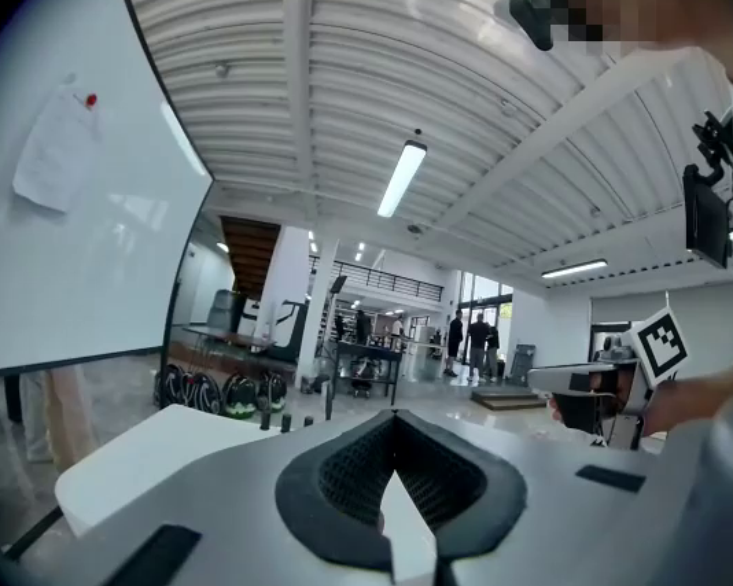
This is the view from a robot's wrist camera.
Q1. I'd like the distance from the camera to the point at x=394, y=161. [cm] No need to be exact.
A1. 207

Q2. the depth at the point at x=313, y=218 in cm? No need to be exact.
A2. 341

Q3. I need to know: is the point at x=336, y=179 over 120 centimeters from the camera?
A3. Yes

